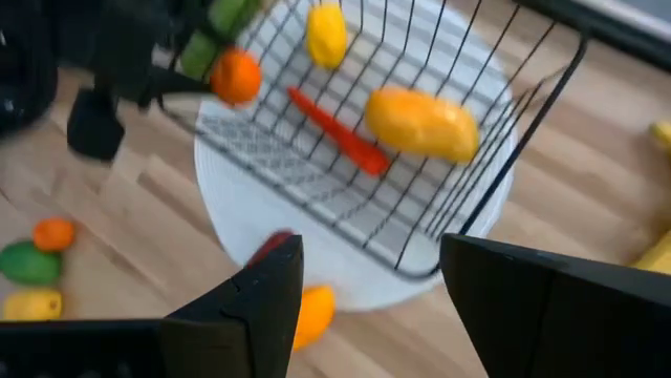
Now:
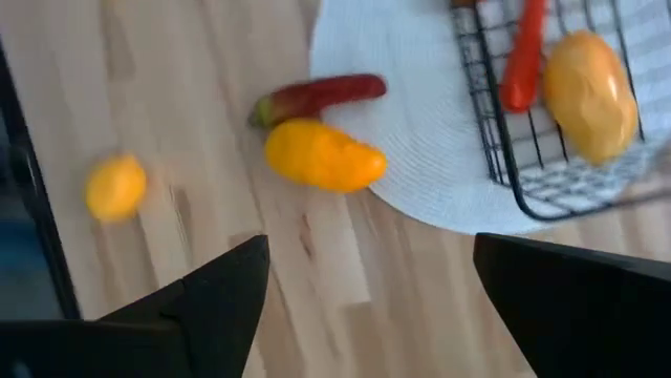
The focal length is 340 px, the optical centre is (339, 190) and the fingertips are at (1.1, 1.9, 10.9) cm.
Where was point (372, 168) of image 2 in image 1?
[323, 301]
